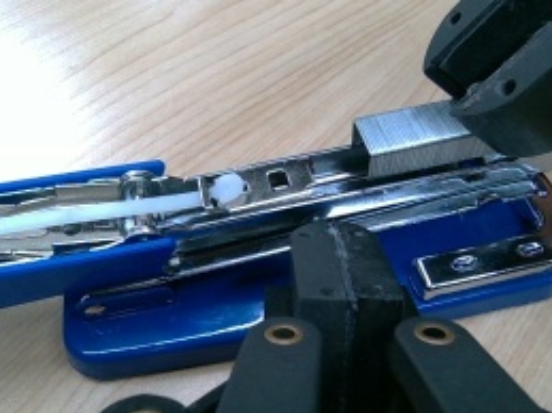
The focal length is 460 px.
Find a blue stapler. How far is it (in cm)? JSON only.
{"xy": [158, 250], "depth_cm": 9.4}
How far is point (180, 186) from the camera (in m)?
0.104
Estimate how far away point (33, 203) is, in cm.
10.0
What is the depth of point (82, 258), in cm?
9.2
